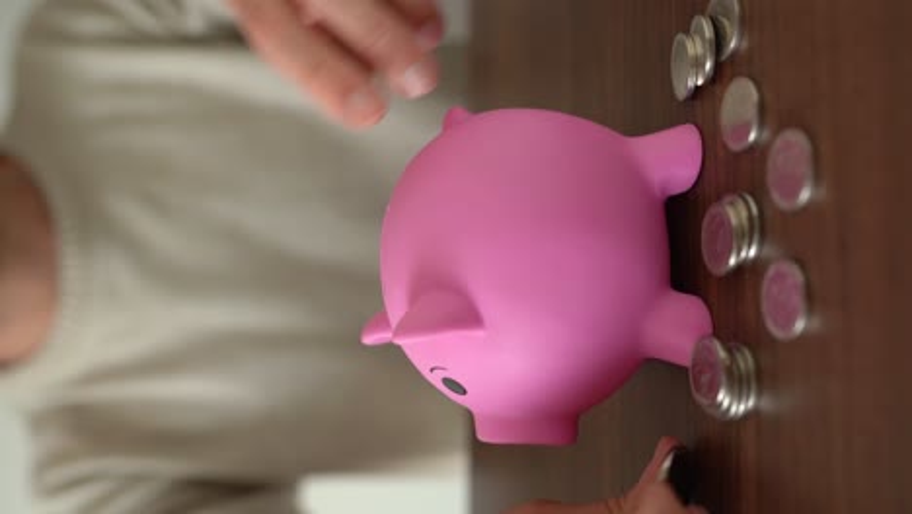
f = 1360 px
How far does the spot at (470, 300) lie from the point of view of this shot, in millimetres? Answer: Estimated at 436 millimetres.
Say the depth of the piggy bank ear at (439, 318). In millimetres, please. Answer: I'd estimate 423 millimetres.
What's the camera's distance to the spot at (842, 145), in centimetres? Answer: Its depth is about 35.5 centimetres.
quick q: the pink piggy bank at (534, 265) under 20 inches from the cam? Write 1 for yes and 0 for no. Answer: 1
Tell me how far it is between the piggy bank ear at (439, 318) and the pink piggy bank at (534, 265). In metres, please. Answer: Best guess: 0.035 metres.
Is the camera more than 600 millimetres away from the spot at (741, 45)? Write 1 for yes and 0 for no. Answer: 0
